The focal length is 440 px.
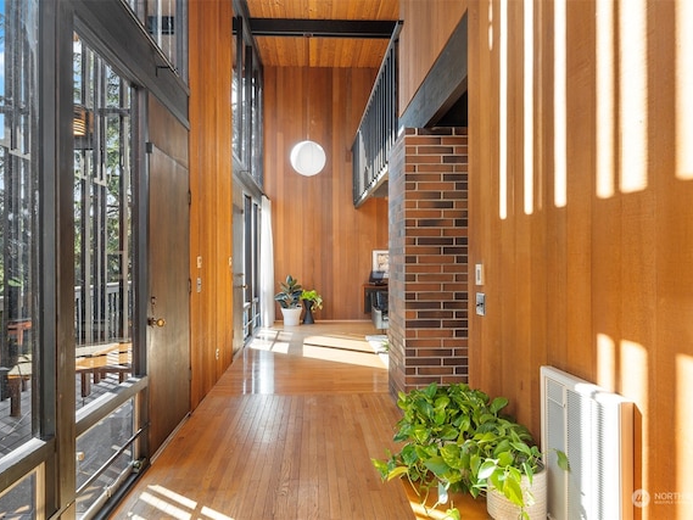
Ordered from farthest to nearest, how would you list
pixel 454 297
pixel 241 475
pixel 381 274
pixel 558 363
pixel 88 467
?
pixel 381 274 > pixel 454 297 > pixel 241 475 > pixel 88 467 > pixel 558 363

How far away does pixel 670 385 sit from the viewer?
108 cm

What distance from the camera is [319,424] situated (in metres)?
3.25

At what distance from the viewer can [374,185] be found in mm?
5737

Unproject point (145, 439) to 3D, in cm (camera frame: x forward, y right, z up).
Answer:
(257, -119, -106)

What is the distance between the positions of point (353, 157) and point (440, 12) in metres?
5.64

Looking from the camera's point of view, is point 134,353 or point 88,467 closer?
point 88,467

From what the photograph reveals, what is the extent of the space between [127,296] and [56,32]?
55.0 inches

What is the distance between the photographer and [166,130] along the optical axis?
116 inches

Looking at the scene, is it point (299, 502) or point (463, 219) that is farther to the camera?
point (463, 219)

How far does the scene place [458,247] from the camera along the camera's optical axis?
335 centimetres

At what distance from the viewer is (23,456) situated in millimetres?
1533

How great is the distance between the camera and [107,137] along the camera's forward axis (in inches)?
91.4

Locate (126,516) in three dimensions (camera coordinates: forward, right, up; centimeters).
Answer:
(208, -106, -123)

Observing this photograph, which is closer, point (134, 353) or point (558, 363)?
point (558, 363)

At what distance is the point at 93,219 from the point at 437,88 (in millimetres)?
2169

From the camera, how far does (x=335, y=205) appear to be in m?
8.66

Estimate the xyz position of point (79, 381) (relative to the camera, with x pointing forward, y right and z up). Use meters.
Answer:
(1.96, -1.21, -0.55)

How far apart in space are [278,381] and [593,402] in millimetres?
3506

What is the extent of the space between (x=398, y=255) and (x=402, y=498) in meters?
1.78

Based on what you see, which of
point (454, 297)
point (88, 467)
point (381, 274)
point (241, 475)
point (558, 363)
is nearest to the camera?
point (558, 363)

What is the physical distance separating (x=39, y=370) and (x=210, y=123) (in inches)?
114

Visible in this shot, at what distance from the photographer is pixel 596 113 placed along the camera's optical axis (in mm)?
1345
